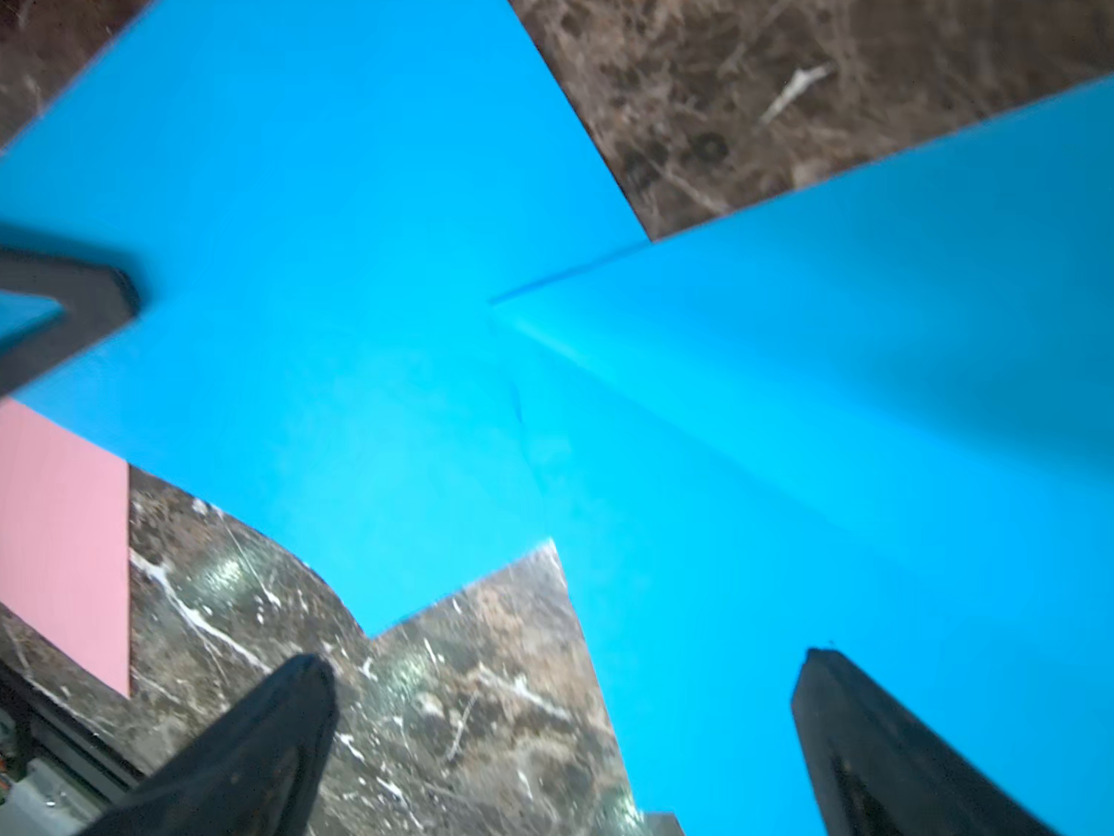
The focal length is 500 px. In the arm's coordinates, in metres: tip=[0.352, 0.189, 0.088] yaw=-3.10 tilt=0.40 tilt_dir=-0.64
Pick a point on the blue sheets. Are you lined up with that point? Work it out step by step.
Blue sheets: pixel (318, 263)
Going straight down, the gripper lands at: (640, 507)
Gap right in the picture: about -0.107 m
Gap up in the picture: about 0.075 m
Picture right, in the arm's axes = (cos(yaw), sin(yaw)) = (cos(-3.10), sin(-3.10)) = (-0.999, -0.042)
Picture up, in the arm's axes = (-sin(yaw), cos(yaw)) = (0.042, -0.999)
Move = gap right * picture right + gap up * picture up = -0.107 * (-0.999, -0.042) + 0.075 * (0.042, -0.999) = (0.110, -0.070) m
New position = tip + move = (0.352, 0.189) + (0.110, -0.070) = (0.462, 0.119) m
Length of the move = sqrt(0.110^2 + (-0.070)^2) = 0.130 m
Lined up (within 0.02 m)? 0.130 >= 0.02, so no
